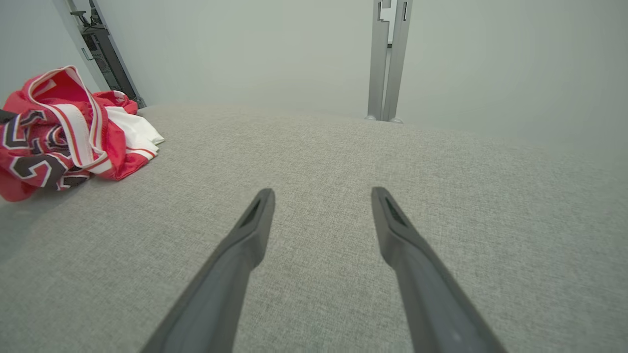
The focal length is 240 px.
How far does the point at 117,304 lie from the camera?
0.546 feet

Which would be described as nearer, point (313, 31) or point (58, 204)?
point (58, 204)

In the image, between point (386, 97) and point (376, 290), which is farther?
point (386, 97)

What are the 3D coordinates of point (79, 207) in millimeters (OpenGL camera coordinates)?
(-248, -33, -250)

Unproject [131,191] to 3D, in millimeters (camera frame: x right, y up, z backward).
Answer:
(-198, -17, -261)

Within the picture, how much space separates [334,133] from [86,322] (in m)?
0.296

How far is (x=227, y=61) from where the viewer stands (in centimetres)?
75.4

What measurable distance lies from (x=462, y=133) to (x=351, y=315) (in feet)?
0.926

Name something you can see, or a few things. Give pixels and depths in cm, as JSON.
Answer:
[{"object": "jersey", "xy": [64, 132], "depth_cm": 26.7}]

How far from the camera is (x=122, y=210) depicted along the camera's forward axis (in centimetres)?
23.9

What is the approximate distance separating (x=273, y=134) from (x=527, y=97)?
1.767 ft

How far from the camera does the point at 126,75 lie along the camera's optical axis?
0.961 meters

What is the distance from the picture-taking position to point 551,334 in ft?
0.419

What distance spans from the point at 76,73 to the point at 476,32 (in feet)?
2.223

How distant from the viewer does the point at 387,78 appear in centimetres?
59.7

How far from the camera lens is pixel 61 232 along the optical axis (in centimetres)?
22.5

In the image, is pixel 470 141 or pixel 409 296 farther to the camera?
pixel 470 141

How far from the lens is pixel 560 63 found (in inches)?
17.34
